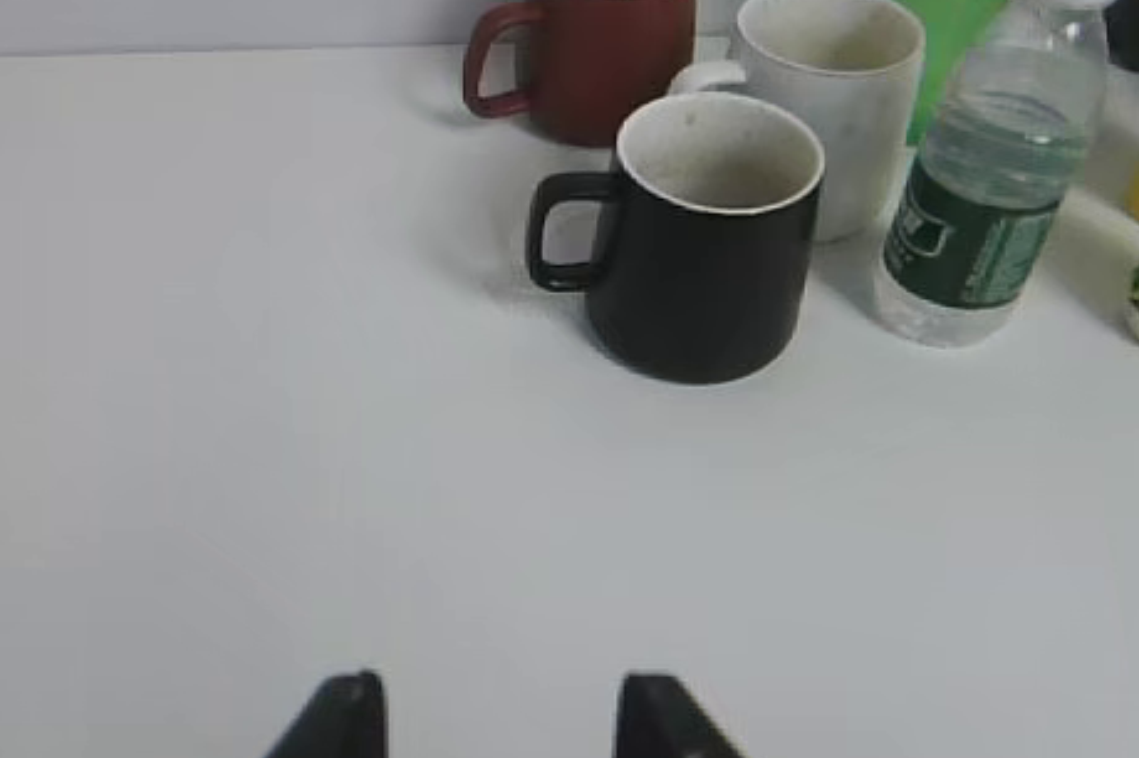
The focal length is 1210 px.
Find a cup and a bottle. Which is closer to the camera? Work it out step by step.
Cup: pixel (610, 8), depth: about 56.5 cm
Bottle: pixel (1011, 130), depth: about 45.0 cm
Depths: 45.0 < 56.5
Closer to the camera: bottle
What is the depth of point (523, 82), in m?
0.619
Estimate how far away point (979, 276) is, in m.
0.486
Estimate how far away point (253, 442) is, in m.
0.468
